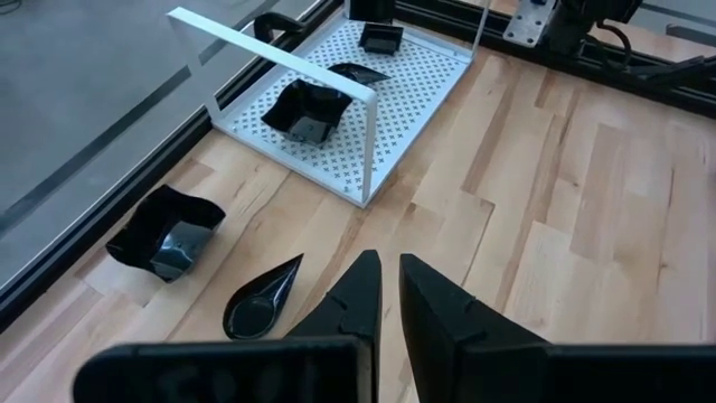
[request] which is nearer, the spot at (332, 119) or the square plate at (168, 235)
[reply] the square plate at (168, 235)
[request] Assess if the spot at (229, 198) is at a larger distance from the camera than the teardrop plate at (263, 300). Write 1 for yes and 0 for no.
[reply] 1
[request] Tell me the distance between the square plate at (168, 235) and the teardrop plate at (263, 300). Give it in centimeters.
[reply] 13.1 centimeters
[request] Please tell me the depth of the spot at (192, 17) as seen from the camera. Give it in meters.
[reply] 0.332 meters
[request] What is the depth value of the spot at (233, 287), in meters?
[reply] 0.358 meters
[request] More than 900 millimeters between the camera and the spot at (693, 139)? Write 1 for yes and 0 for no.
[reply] 0
